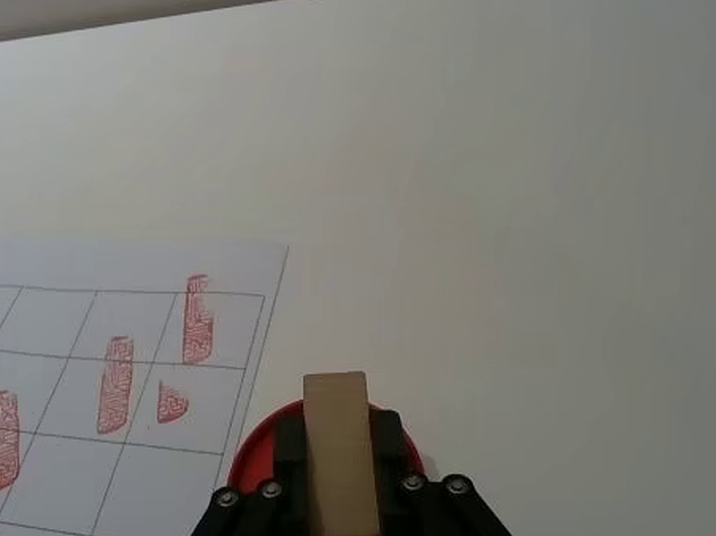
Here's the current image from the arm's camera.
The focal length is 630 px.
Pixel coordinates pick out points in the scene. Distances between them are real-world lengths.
The Euclidean distance from the spot at (465, 5) to the spot at (451, 8) measures 8 millimetres.
Depth comparison of the spot at (465, 5) and the spot at (216, 390): the farther is the spot at (465, 5).
Relative to the camera, the spot at (53, 487) sits at a depth of 220 millimetres.
From the viewpoint of this photo, the spot at (243, 349) is 244 millimetres away.
